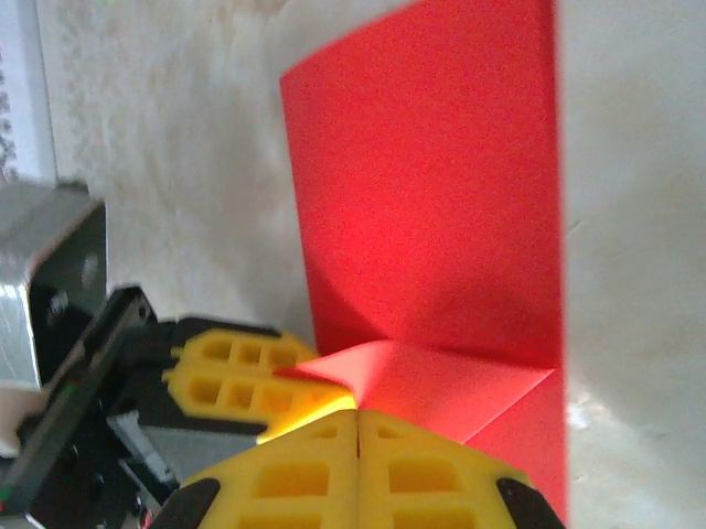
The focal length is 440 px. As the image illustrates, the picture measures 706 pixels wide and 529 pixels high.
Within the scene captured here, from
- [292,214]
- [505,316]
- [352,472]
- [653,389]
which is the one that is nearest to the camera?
[352,472]

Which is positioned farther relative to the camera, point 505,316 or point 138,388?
point 138,388

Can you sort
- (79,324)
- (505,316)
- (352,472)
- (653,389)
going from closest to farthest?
(352,472) < (653,389) < (505,316) < (79,324)

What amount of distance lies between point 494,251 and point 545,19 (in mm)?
55

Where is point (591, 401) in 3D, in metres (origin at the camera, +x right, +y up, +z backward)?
(0.056, -0.031, -0.101)

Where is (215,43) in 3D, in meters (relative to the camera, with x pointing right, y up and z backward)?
(-0.066, 0.109, -0.208)

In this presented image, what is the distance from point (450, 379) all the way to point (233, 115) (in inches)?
6.12

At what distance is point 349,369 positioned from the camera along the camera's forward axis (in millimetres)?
153

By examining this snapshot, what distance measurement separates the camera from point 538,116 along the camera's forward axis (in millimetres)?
101

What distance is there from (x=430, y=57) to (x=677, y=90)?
2.40 inches

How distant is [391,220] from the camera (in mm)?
140

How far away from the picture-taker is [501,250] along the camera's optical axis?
0.370 feet

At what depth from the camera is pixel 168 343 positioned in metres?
0.15

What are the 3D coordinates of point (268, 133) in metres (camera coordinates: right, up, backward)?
(-0.036, 0.058, -0.184)

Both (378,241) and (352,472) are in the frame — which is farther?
(378,241)

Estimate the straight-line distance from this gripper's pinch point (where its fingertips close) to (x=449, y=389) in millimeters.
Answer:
46

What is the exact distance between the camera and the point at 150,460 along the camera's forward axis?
141 millimetres

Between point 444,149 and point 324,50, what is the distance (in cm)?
6.4

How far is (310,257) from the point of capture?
17.4 centimetres

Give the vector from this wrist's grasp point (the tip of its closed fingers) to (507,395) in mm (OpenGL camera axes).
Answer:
(40, 2, -21)

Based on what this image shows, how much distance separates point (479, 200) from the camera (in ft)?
0.38

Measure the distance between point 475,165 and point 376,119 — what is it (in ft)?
0.13

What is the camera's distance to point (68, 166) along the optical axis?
1.633 ft

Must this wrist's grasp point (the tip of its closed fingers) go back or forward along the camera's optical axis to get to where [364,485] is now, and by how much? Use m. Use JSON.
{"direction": "back", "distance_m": 0.031}

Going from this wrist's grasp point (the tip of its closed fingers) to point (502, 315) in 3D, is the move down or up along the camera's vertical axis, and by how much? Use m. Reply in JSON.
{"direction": "up", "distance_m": 0.023}

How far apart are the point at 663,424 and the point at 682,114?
0.06m

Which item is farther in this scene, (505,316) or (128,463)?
(128,463)
